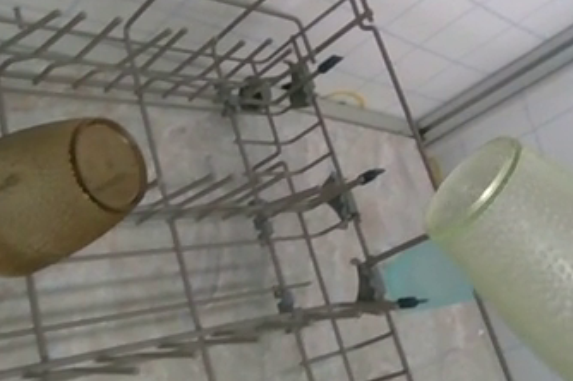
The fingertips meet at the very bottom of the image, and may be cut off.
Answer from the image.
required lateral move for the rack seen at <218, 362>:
left
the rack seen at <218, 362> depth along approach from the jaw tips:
29.3 cm
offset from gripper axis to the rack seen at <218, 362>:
left 6.7 cm; down 29.5 cm
